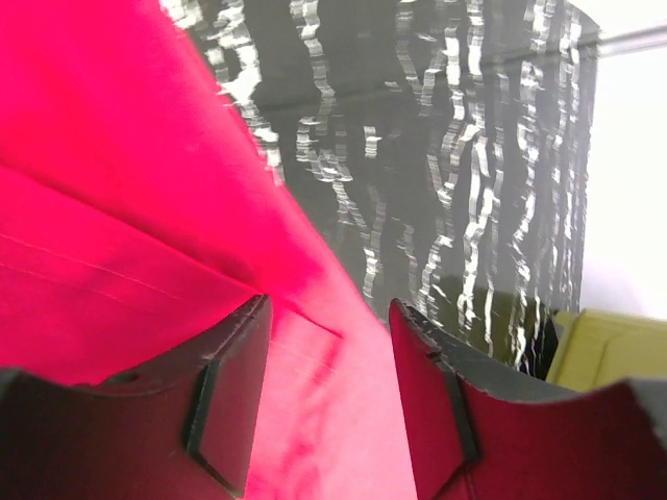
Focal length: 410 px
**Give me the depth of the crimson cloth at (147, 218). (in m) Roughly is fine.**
0.12m.

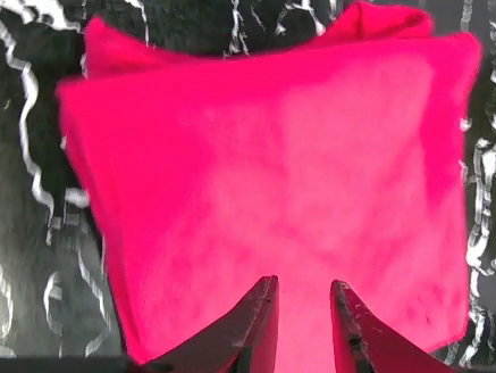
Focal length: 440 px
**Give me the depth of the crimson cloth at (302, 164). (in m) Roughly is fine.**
0.22m.

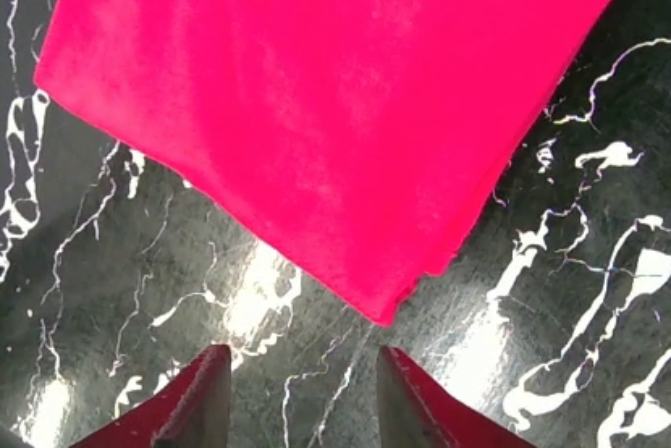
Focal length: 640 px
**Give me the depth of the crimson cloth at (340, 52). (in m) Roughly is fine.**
0.25m.

